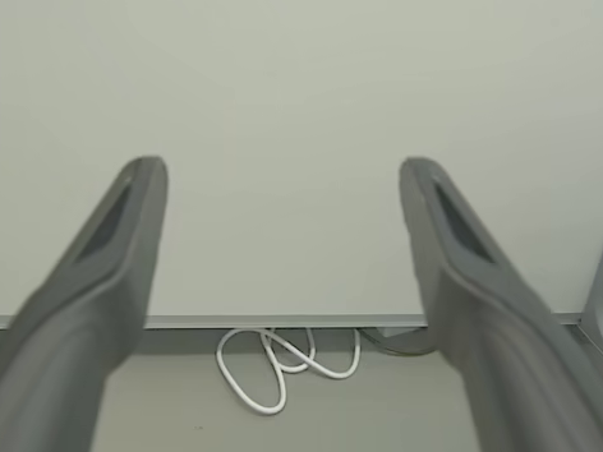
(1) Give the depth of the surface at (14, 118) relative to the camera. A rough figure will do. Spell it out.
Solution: six hundred seventy-six millimetres
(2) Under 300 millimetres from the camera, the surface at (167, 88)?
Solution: no
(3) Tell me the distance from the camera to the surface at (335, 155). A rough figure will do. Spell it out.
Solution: seven hundred forty-eight millimetres
